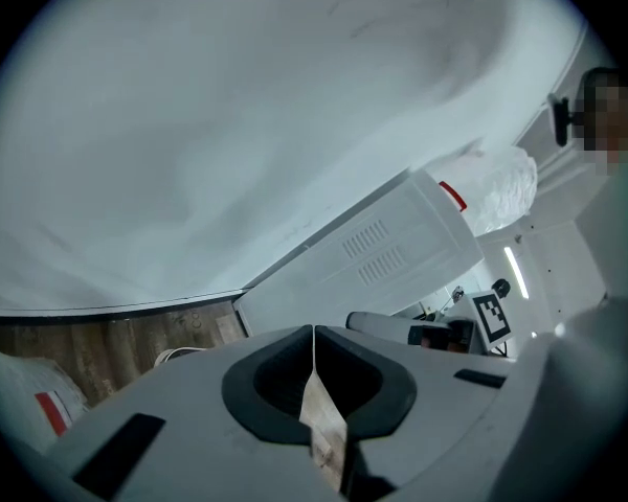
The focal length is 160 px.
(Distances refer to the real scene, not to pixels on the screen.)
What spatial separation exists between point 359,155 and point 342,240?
0.222 m

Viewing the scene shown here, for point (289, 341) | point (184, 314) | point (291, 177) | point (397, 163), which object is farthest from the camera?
point (184, 314)

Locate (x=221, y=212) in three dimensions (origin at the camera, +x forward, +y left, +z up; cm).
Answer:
(18.9, 12.3, 5.1)

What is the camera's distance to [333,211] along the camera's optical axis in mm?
380

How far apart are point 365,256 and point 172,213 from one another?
1.264 ft

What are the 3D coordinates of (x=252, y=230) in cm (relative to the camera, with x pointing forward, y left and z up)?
(26.7, 10.8, 3.6)

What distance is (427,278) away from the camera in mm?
323

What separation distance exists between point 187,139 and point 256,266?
1.205 ft

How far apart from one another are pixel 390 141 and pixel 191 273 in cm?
45.8

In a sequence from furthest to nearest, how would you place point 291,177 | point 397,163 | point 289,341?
point 397,163, point 291,177, point 289,341

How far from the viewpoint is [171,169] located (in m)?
0.103

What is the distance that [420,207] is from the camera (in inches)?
13.06

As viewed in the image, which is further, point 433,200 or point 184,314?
point 184,314

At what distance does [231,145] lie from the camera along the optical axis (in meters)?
0.121

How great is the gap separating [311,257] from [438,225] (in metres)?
0.334

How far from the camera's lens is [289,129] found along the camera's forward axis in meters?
0.136

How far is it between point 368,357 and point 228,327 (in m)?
0.615

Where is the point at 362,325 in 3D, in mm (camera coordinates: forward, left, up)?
(146, -49, -75)

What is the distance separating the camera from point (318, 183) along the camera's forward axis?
0.247 metres

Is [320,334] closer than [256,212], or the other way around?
[320,334]

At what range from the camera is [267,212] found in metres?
0.245

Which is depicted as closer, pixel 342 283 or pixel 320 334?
pixel 320 334

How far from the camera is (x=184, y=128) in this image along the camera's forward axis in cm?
8.2
